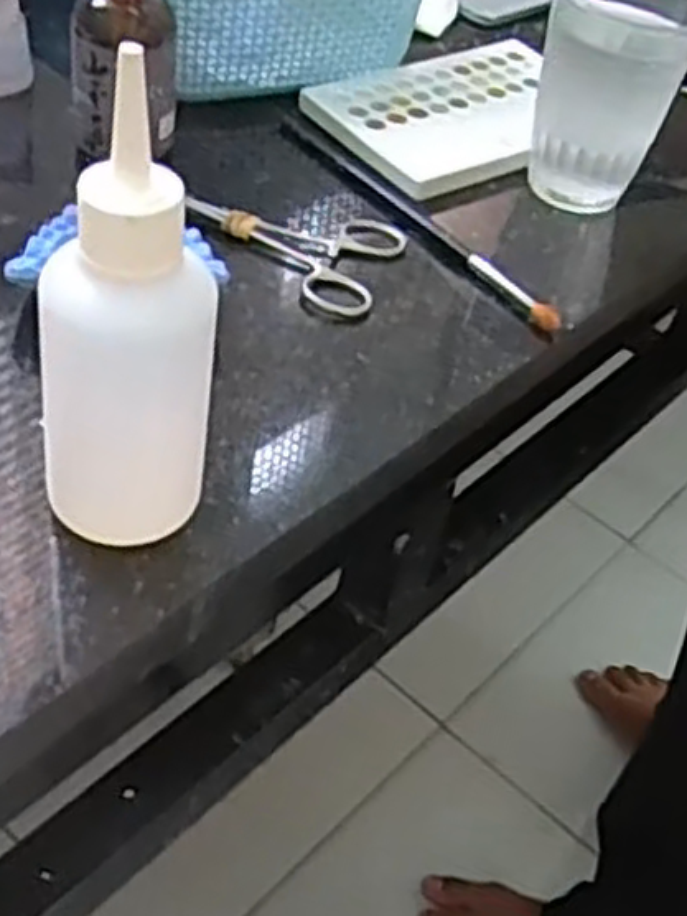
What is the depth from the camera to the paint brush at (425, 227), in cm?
49.2
